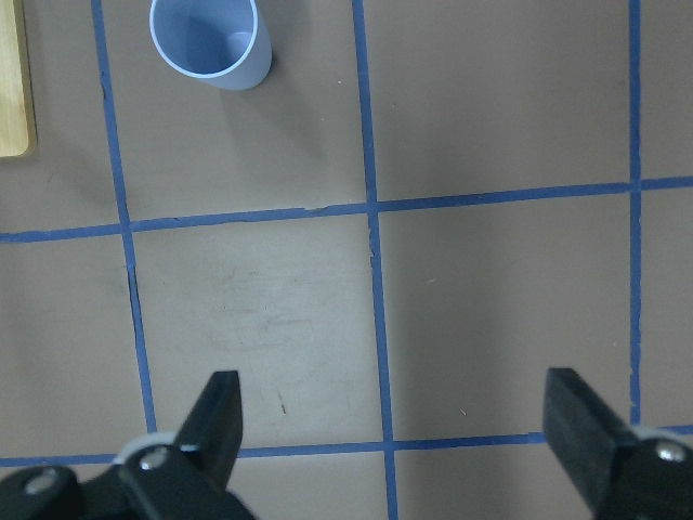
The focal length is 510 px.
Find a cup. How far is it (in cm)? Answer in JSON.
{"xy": [214, 40], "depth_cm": 45.0}
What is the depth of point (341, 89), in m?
0.461
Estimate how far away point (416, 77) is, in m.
0.456
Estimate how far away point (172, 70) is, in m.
0.466
